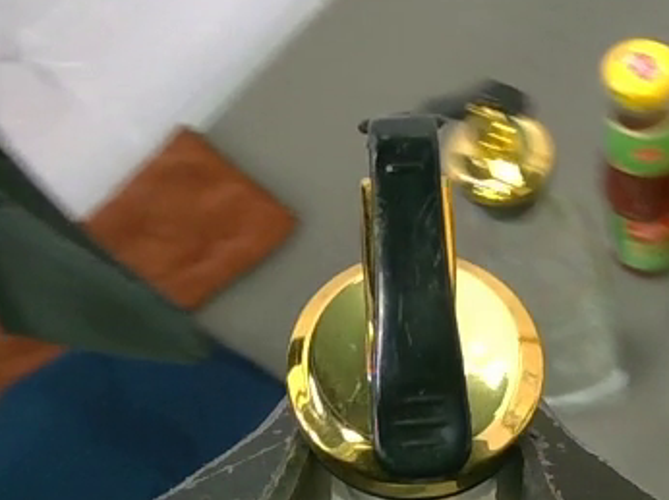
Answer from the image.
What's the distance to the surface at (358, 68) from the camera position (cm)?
Looking through the camera, the surface at (358, 68) is about 65.6 cm away.
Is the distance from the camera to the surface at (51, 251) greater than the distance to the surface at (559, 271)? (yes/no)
no
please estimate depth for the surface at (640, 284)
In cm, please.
The image puts the surface at (640, 284) at a depth of 48.0 cm.
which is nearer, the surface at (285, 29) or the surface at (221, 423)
For the surface at (285, 29) versus the surface at (221, 423), closer to the camera is the surface at (221, 423).
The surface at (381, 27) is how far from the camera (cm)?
The range from the camera to the surface at (381, 27) is 66.8 cm.
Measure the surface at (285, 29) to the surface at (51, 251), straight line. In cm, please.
The distance separating the surface at (285, 29) and the surface at (51, 251) is roughly 56.5 cm.
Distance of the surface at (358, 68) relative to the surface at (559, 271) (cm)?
Going straight from the surface at (559, 271) to the surface at (358, 68) covers 38.6 cm.
